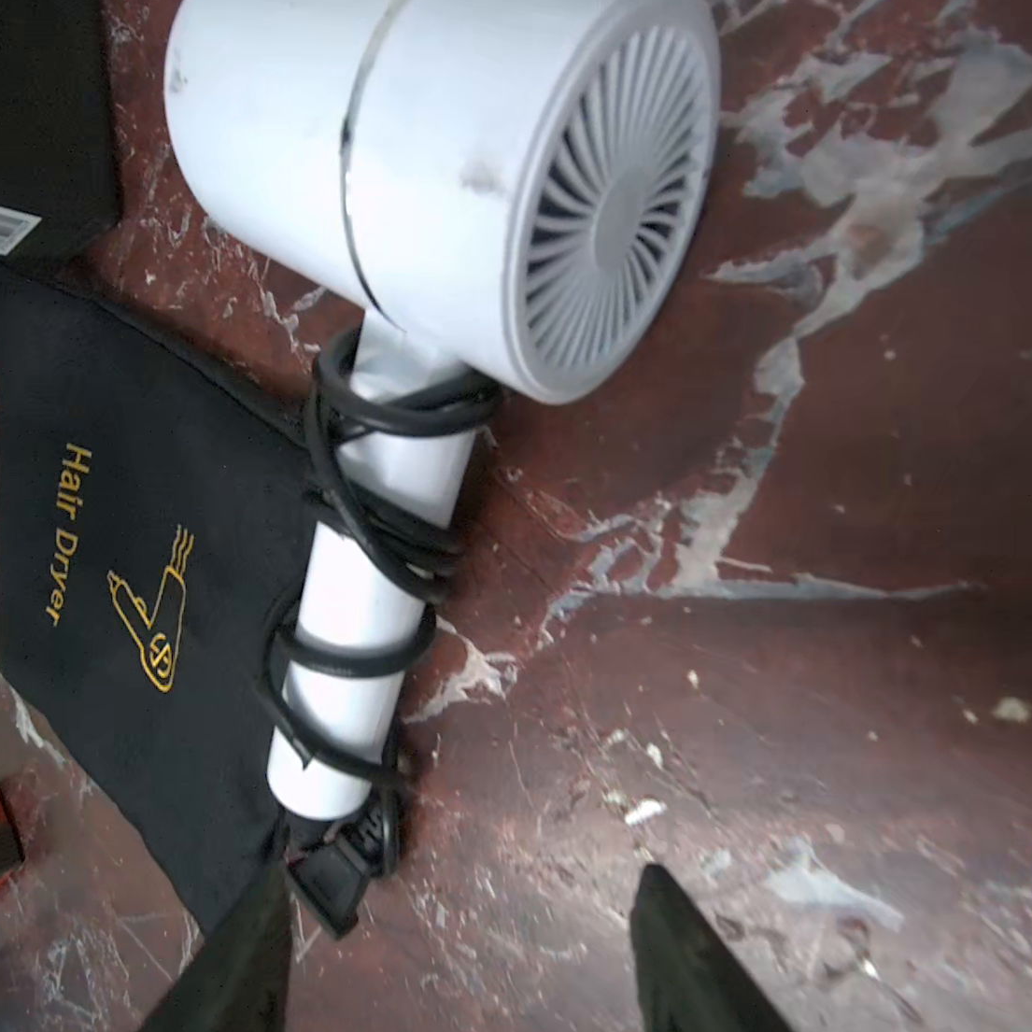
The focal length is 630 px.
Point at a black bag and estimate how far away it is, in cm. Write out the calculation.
Location: (151, 459)
Edge pixels: (152, 328), (158, 863)
Size in pixels = sqrt((158 - 152)**2 + (863 - 328)**2) = 535 px
Real size ~ 22.0 cm
Distance = focal length * real size / size in pixels = 630 * 22.0 / 535 = 25.9 cm
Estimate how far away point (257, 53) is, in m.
0.13
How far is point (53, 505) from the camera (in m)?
0.32
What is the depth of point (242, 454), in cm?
22.9
